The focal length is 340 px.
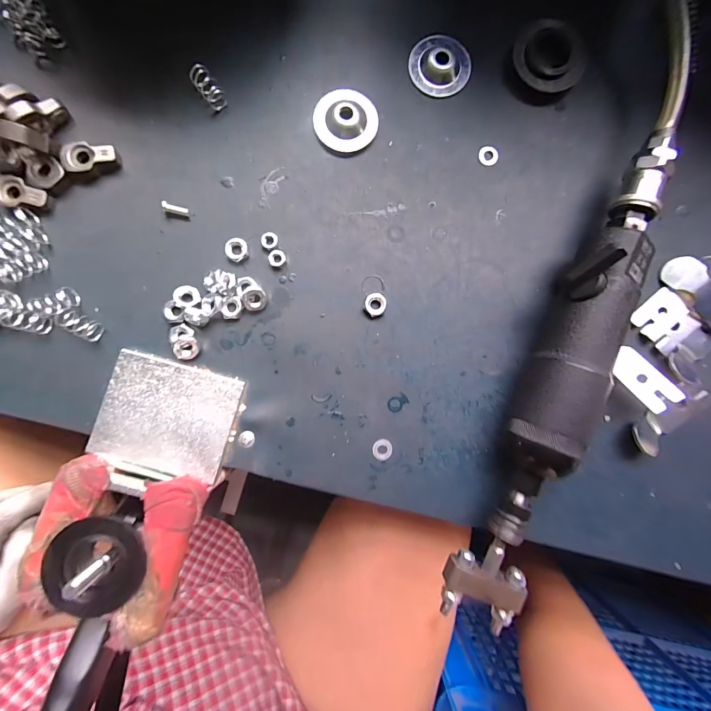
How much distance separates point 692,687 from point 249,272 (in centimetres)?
66.3

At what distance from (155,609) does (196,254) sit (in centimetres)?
19.1

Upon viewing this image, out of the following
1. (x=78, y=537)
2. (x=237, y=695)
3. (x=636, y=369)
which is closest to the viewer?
(x=78, y=537)

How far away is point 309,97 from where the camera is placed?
21.0 cm

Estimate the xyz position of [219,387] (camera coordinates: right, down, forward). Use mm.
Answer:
(-81, 19, 198)

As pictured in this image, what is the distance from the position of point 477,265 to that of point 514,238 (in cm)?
2.9

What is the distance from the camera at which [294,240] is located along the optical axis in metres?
0.21

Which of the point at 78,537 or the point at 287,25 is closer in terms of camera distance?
the point at 78,537

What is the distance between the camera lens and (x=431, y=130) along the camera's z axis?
0.21m

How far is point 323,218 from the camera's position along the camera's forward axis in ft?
0.69

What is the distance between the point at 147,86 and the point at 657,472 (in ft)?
1.30

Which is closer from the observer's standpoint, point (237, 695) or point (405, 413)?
point (405, 413)

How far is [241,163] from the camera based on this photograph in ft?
0.69

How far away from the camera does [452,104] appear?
0.21 m

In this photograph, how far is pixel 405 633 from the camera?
0.840 ft

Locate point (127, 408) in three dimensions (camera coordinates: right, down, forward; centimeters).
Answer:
(-13.2, 3.1, 19.4)

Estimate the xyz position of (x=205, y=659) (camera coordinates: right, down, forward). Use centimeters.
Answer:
(-12.9, 26.0, 28.7)

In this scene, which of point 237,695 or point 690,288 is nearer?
point 690,288

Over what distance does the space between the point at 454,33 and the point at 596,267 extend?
178 millimetres

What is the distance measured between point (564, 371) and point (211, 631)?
34.8cm

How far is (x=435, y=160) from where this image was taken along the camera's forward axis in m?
0.21

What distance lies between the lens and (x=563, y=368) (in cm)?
17.3

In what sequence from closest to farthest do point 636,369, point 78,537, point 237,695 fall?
point 78,537 → point 636,369 → point 237,695
